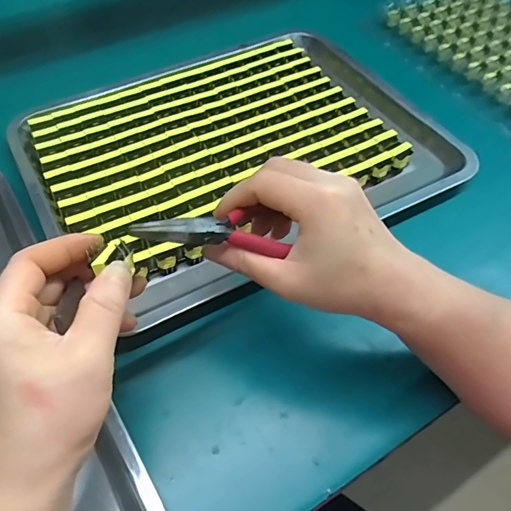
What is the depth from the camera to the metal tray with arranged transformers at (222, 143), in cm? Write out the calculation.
Edge pixels: (50, 237), (385, 83)
Actual size parallel to the image plane ≈ 37.4 cm
Size in the image = √((385 − 50)² + (237 − 83)²) = 369 px
Focal length ≈ 430 px
Depth = focal length × actual size / size in the image = 430 × 37.4 / 369 = 43.6 cm
